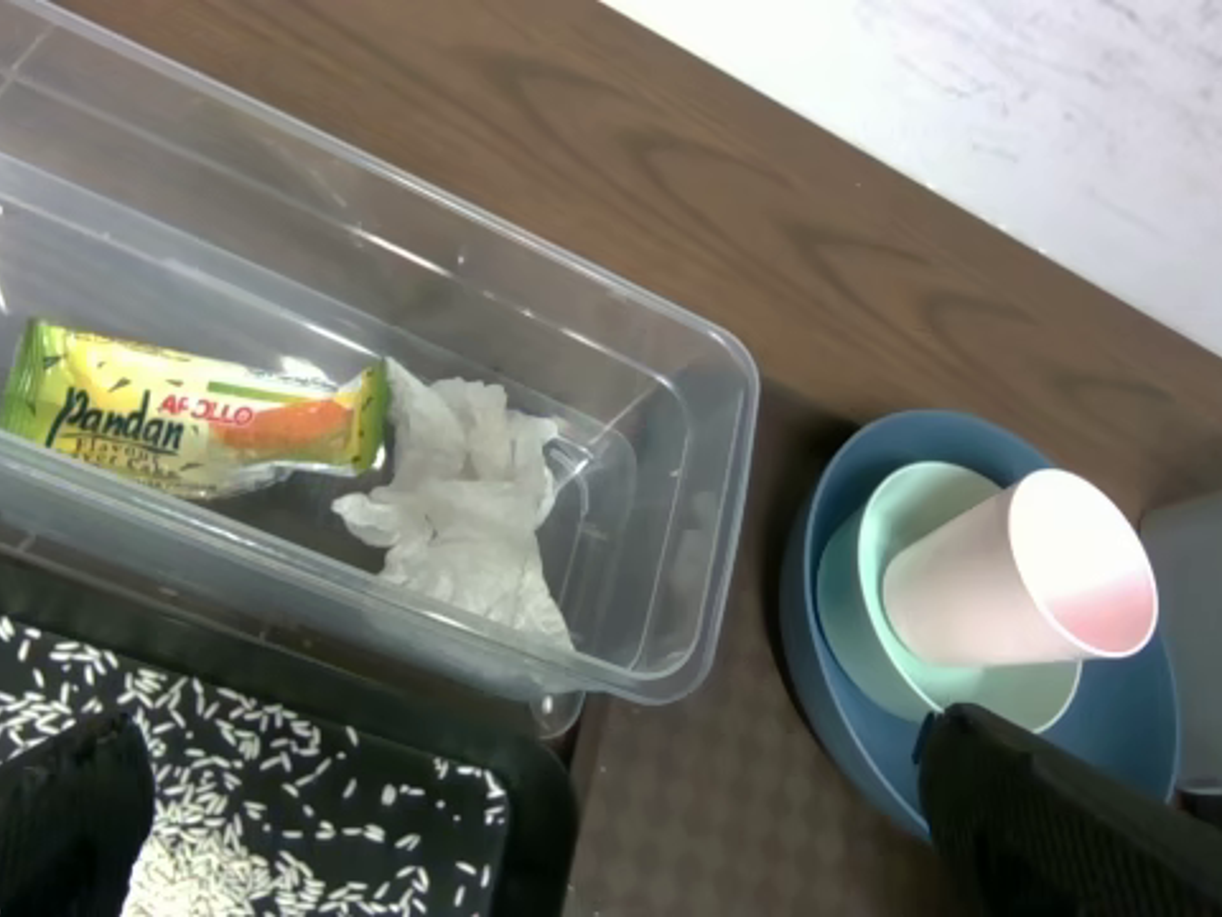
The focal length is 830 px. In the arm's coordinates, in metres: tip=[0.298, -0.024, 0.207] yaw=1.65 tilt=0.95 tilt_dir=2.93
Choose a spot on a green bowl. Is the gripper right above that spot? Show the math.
Green bowl: at (927, 492)
Going straight down, the gripper lands at: (293, 809)
Error right in the picture ~ 0.254 m
Error up in the picture ~ 0.133 m
Picture right, in the arm's axes = (cos(yaw), sin(yaw)) = (cos(1.65), sin(1.65)) = (-0.079, 0.997)
Picture up, in the arm's axes = (-sin(yaw), cos(yaw)) = (-0.997, -0.079)
Move = error right * picture right + error up * picture up = 0.254 * (-0.079, 0.997) + 0.133 * (-0.997, -0.079) = (-0.153, 0.243) m
New position = tip + move = (0.298, -0.024) + (-0.153, 0.243) = (0.145, 0.219) m
Length of the move = sqrt((-0.153)**2 + 0.243**2) = 0.287 m
Lined up (within 0.02 m)? 0.287 >= 0.02, so no
